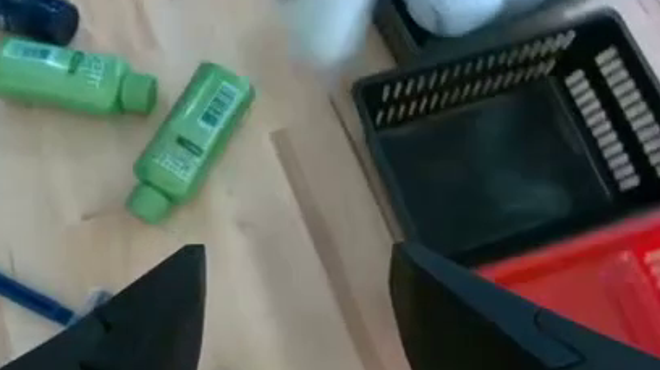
(1) what is distance of the spot at column 421, row 8 to the camera
Solution: 30.5 centimeters.
(2) what is distance of the spot at column 253, row 196 to the camera
Solution: 30.8 centimeters.
(3) what is distance of the spot at column 494, row 204 to the camera
Solution: 32.2 centimeters.
(4) what is distance of the spot at column 38, row 104 to the camera
Solution: 30.6 centimeters.
